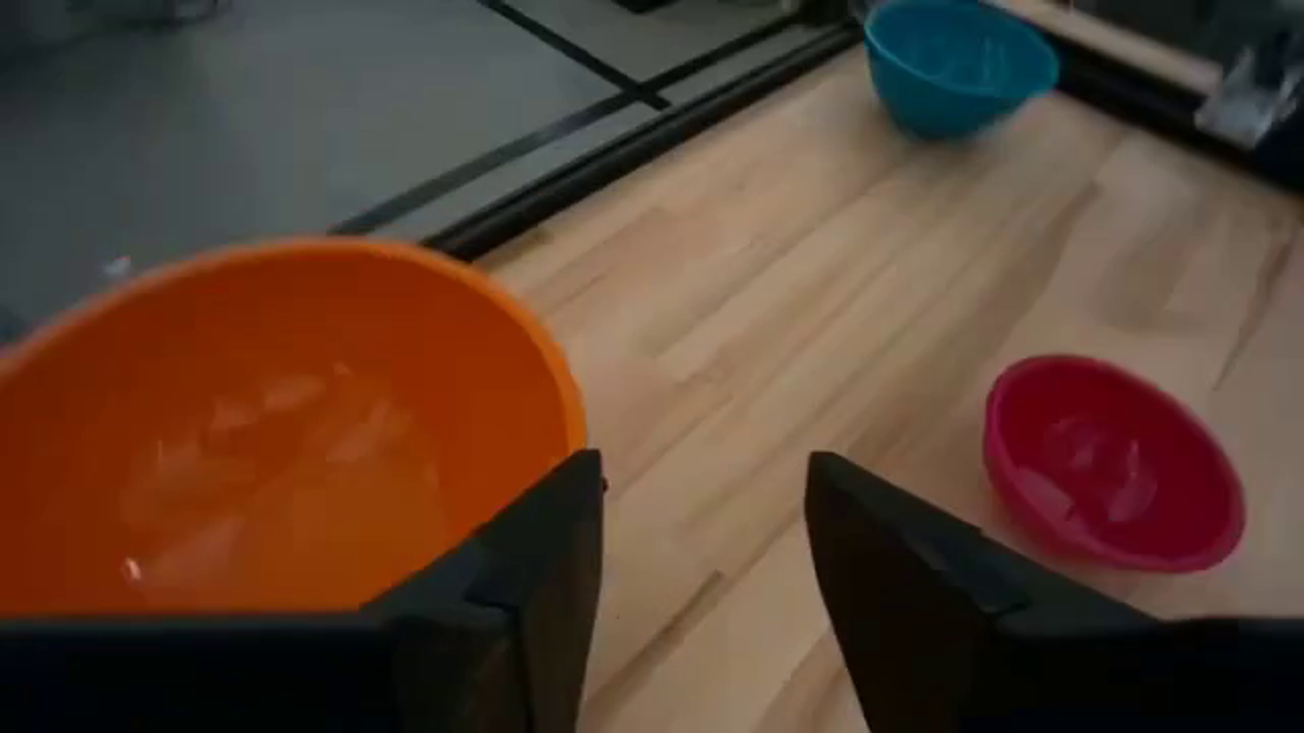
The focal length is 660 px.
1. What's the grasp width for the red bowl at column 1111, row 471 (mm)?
around 120 millimetres
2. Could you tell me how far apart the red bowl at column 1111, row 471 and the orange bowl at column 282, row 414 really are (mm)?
around 413 millimetres
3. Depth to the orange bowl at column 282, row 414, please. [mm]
around 306 millimetres
